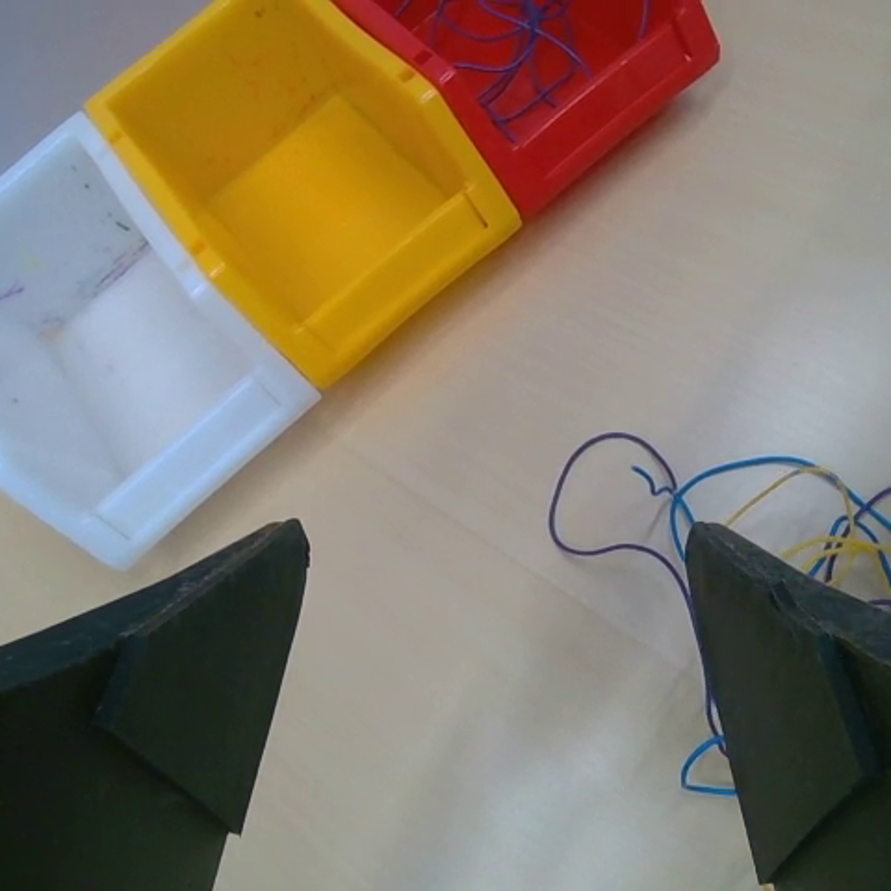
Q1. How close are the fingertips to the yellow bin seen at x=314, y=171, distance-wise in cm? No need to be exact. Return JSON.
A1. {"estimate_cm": 32}

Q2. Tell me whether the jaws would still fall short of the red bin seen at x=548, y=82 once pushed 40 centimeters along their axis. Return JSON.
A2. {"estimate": false}

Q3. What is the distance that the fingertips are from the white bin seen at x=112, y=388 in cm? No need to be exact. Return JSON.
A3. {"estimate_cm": 33}

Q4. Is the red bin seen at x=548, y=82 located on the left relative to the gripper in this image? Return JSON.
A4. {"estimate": false}

